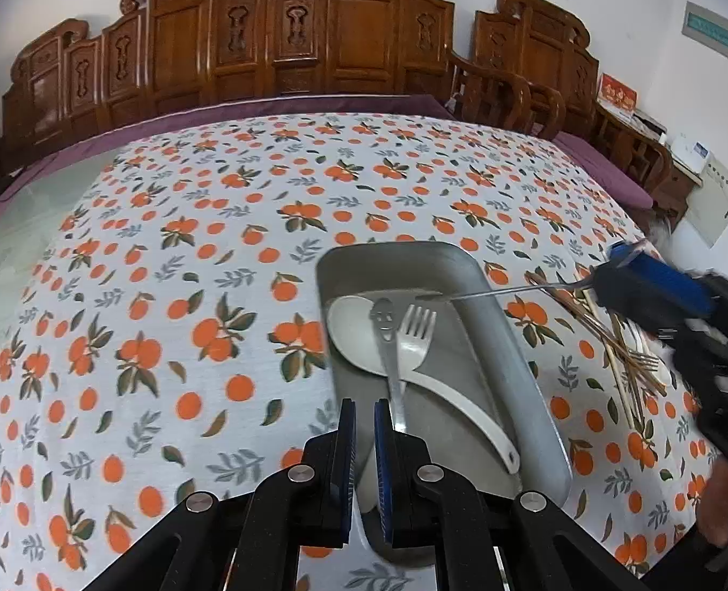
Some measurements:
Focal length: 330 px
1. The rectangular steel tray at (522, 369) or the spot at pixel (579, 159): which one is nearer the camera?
rectangular steel tray at (522, 369)
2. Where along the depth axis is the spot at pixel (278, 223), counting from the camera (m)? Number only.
0.336
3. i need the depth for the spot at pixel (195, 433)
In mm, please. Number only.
188
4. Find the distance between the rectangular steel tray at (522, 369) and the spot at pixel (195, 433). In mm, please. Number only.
223
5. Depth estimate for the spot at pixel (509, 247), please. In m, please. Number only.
0.349
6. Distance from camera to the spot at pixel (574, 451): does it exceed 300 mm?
No
